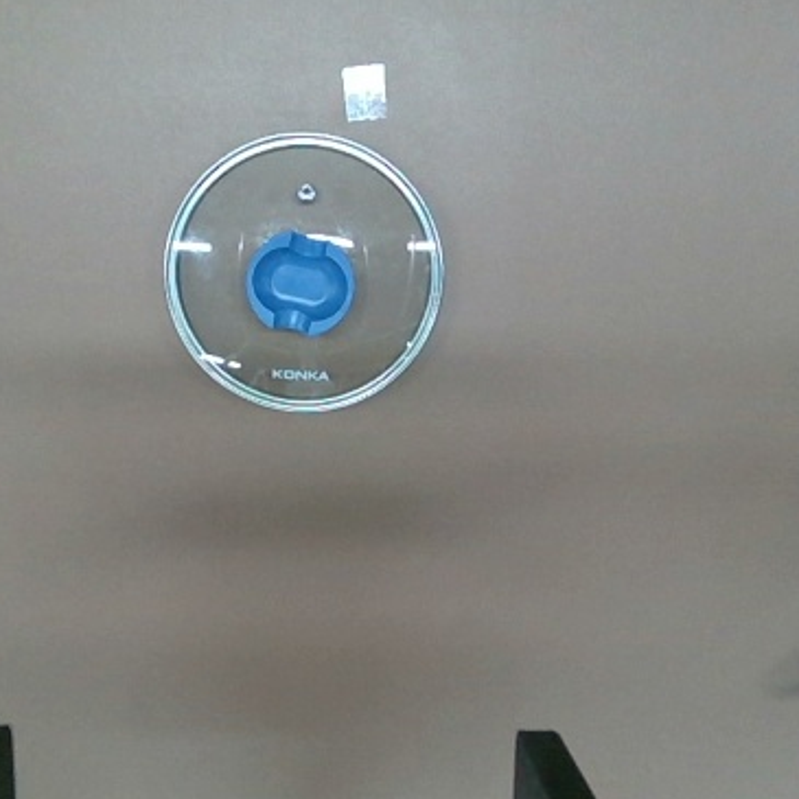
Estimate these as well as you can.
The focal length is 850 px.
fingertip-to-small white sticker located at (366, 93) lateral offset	Right 0.036 m
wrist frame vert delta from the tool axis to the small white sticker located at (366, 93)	Up 0.228 m
